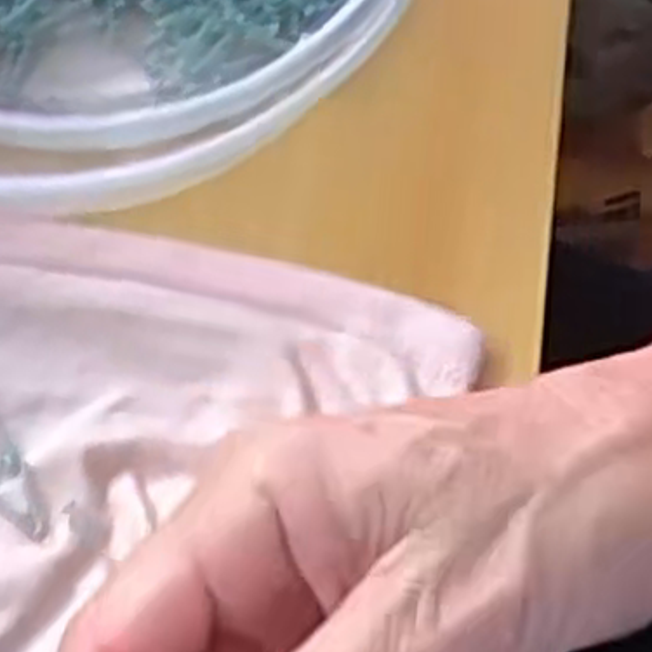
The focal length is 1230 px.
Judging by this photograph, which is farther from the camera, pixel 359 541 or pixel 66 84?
pixel 66 84

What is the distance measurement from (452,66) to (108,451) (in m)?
0.319

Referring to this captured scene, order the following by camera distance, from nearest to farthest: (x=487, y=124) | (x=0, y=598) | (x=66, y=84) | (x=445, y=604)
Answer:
(x=445, y=604) < (x=0, y=598) < (x=66, y=84) < (x=487, y=124)

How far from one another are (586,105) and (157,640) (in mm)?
598

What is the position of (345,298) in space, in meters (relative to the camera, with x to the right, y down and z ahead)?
(0.005, -0.008, 0.338)

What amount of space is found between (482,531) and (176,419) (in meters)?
0.129

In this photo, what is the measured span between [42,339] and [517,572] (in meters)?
0.165

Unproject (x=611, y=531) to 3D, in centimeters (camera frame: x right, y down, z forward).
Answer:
(4.7, 3.4, 21.2)

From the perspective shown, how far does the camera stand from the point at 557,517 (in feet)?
0.689

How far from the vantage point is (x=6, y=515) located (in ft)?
1.006

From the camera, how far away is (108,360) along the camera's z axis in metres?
0.326

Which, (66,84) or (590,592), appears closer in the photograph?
(590,592)

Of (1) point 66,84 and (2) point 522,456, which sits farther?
(1) point 66,84

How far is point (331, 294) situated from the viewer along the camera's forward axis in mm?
338

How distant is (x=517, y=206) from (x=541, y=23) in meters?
0.103

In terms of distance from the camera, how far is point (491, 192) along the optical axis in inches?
24.33

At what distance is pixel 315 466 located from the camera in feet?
0.705

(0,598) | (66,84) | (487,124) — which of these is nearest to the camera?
(0,598)

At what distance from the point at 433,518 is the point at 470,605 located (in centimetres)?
1.5

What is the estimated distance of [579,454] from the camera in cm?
21.5

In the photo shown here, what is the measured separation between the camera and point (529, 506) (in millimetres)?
210

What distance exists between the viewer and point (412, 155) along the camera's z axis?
60.4 centimetres

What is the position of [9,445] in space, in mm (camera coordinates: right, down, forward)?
(-82, 31, 314)
